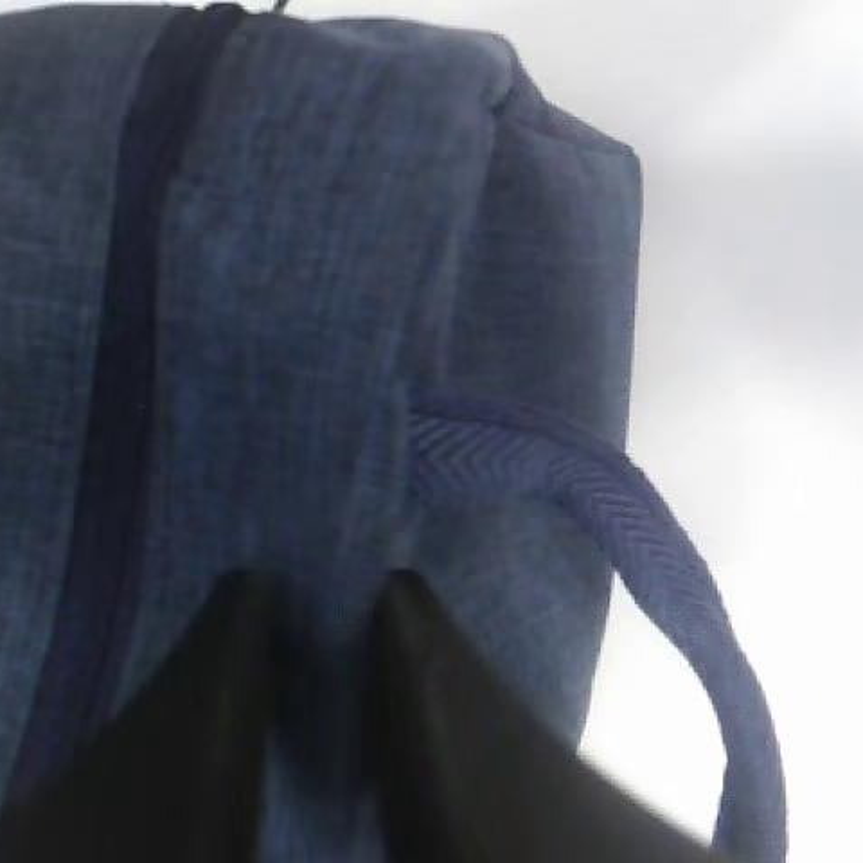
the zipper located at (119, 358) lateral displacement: 3 centimeters to the left
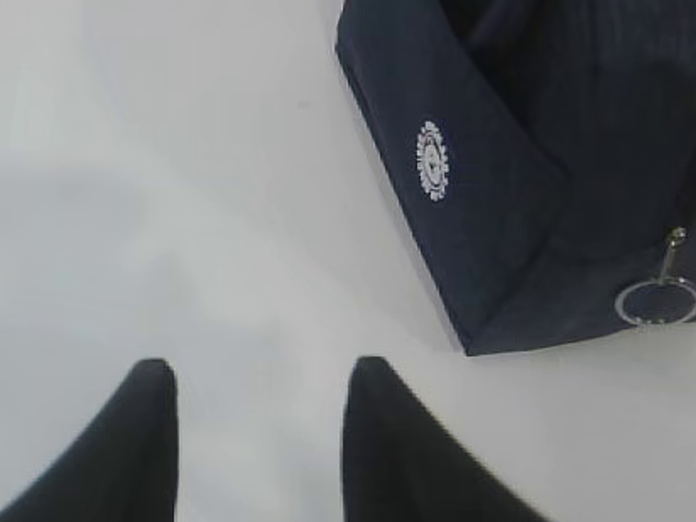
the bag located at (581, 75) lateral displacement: 9 centimeters to the right
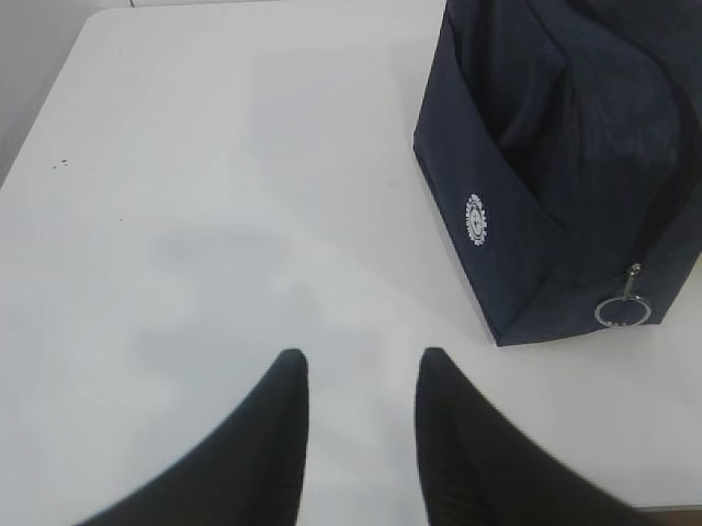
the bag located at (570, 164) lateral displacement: 10 centimeters to the right
